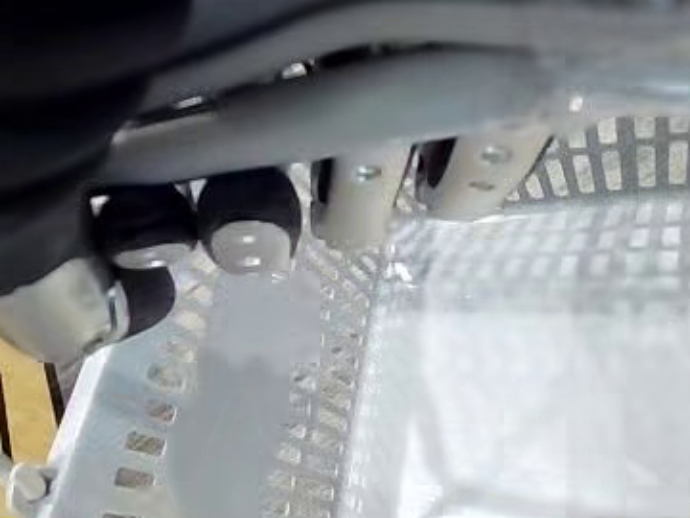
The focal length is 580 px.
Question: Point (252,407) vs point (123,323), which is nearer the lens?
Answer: point (123,323)

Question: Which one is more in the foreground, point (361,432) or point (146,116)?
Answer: point (146,116)

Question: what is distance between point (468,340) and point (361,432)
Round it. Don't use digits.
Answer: eight centimetres

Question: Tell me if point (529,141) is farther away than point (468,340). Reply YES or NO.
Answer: NO

